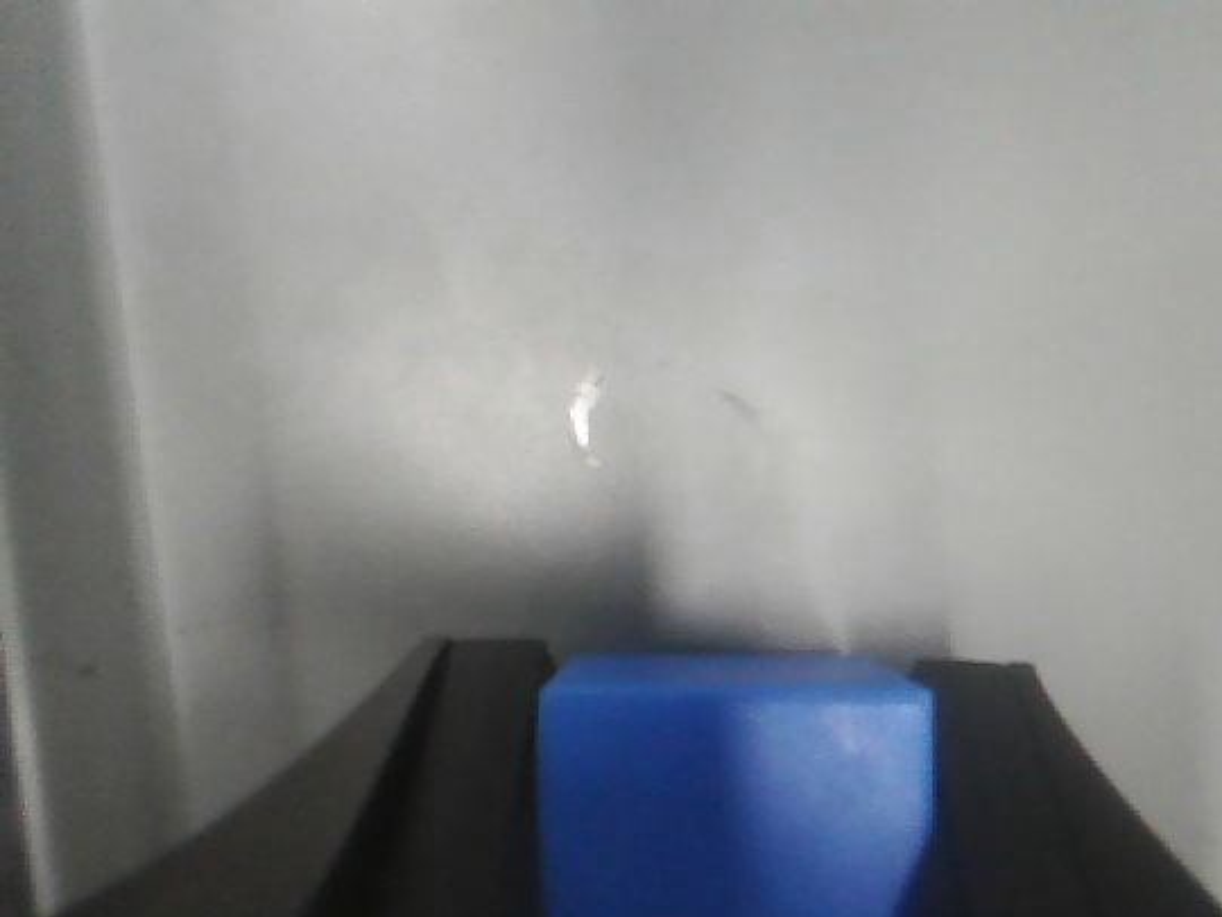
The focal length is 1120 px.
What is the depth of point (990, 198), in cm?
13.9
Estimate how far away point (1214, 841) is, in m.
0.147
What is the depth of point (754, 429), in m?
0.137
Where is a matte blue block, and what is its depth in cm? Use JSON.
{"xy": [736, 802], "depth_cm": 9.2}
